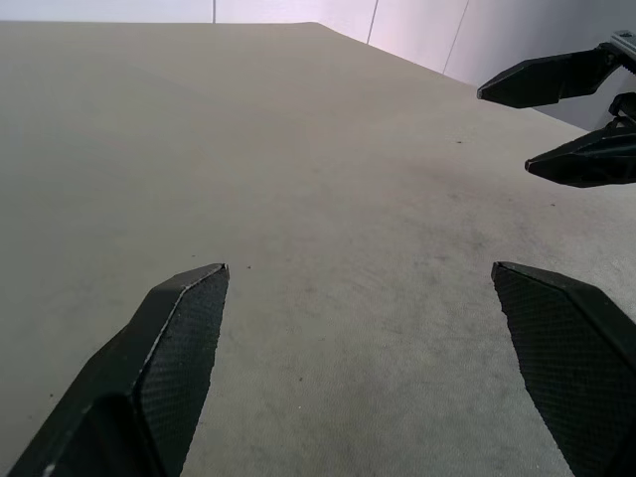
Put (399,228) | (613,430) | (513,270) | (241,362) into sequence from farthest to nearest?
(399,228), (241,362), (513,270), (613,430)

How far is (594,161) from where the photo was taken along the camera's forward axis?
197 mm

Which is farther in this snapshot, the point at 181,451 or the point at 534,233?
the point at 534,233

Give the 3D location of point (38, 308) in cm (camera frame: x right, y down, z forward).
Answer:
(-12.6, 3.0, 17.3)

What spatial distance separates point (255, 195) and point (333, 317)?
0.119 metres

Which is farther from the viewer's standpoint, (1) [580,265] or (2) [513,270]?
(1) [580,265]

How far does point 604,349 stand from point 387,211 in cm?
22.3

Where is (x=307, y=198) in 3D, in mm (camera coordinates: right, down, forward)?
(-6, -32, 283)

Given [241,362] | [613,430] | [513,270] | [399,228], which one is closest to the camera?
[613,430]

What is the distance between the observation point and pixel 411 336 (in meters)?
0.197

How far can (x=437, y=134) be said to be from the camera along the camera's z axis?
0.431 m

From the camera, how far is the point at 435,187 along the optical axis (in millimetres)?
326

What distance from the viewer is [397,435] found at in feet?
0.510

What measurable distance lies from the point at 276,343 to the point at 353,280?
6.2 centimetres

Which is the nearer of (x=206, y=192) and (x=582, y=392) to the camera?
(x=582, y=392)

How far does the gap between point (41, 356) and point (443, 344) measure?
182 millimetres

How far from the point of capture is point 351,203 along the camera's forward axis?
284 millimetres

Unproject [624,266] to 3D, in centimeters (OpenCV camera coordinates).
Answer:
(22.5, 1.8, 27.7)

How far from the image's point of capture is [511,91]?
0.246 meters

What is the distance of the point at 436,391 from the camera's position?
175mm

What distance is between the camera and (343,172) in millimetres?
322

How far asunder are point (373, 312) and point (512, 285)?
11.6 cm

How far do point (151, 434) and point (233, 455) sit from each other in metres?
0.090
